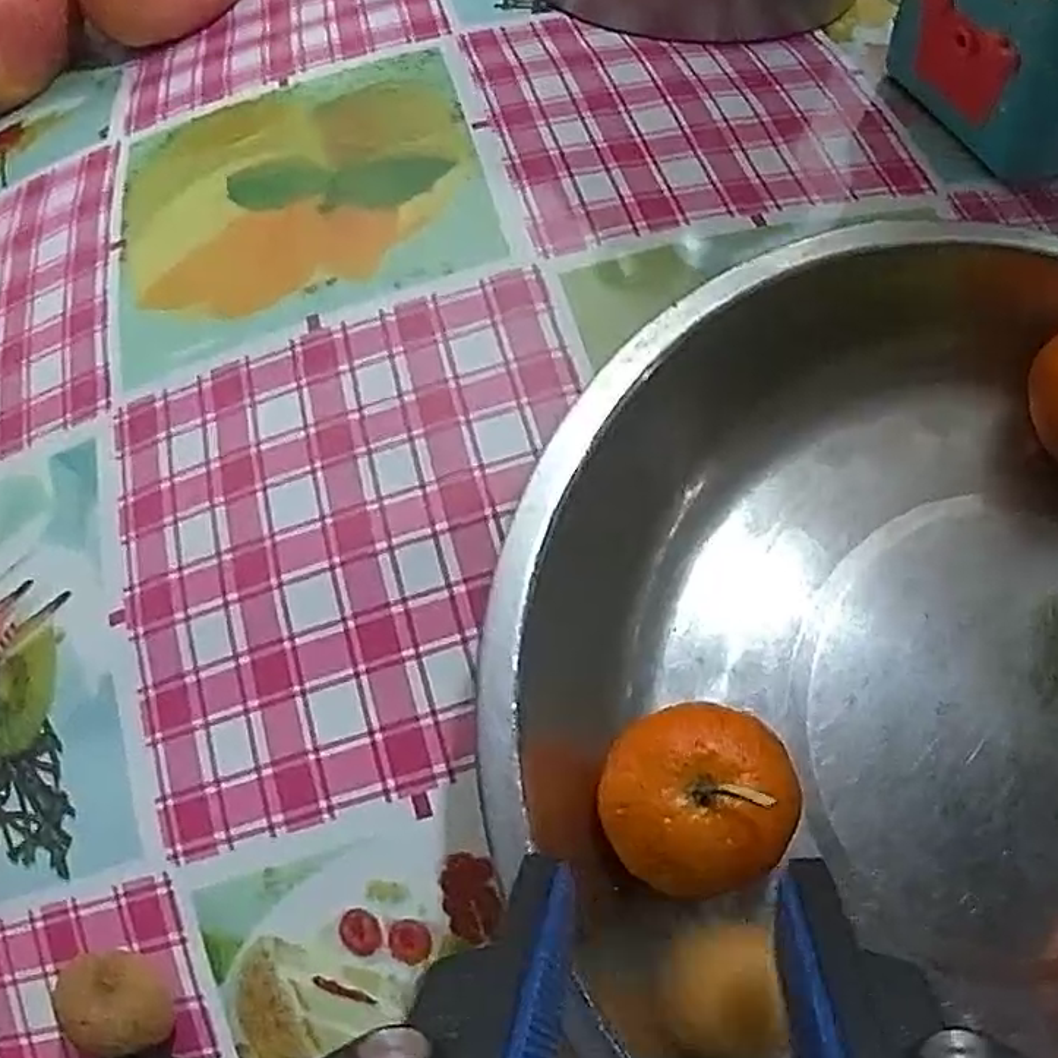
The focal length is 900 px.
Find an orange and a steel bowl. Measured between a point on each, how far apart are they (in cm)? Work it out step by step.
Orange: at (698, 801), depth ≈ 15.5 cm
Steel bowl: at (533, 552), depth ≈ 16.3 cm
Gap in the image plane ≈ 5.3 cm
Depth gap = 16.3 − 15.5 = 0.8 cm
Distance = √(gap in the image plane² + depth gap²) = √(5.3² + 0.8²) = 5.4 cm
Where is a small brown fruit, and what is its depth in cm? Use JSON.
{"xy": [720, 991], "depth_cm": 16.3}
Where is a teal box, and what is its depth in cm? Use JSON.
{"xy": [1049, 25], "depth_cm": 18.1}
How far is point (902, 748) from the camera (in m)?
0.189
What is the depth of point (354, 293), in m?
0.216
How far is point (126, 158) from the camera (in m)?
0.232
